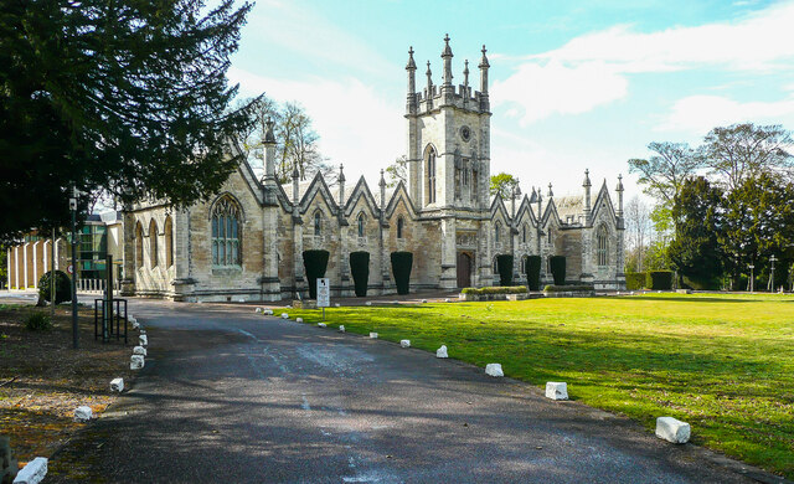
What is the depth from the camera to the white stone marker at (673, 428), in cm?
612.5
